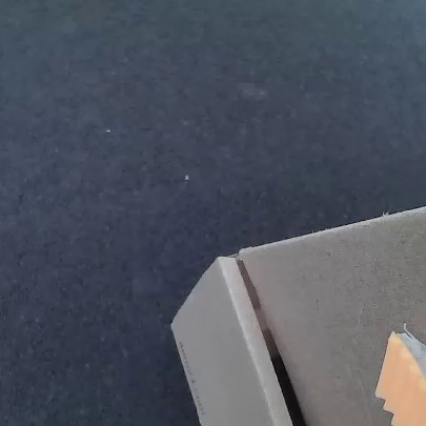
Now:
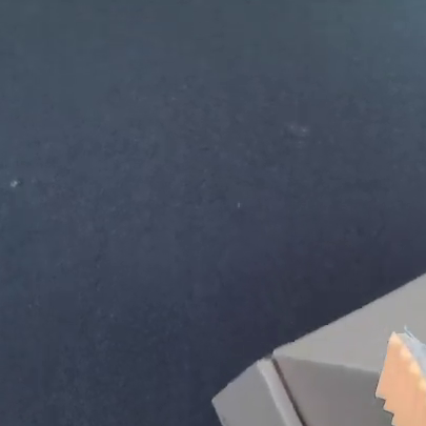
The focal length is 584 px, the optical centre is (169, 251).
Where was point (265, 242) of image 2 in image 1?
[216, 232]
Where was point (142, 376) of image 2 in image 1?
[73, 392]
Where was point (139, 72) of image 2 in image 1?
[74, 44]
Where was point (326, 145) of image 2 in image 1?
[288, 120]
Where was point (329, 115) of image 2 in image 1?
[291, 86]
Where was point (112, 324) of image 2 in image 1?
[37, 333]
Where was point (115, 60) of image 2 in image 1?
[47, 33]
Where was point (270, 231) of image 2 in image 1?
[223, 220]
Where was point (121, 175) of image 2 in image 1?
[49, 159]
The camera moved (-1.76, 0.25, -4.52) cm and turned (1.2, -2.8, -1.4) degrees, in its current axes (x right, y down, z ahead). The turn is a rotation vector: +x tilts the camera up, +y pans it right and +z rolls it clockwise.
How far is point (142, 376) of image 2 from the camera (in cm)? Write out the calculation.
In image 1: (73, 392)
Lens distortion: too large to triangulate
Depth: about 29.1 cm
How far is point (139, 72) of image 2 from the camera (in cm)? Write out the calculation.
In image 1: (74, 44)
Lens distortion: too large to triangulate
Depth: about 37.1 cm
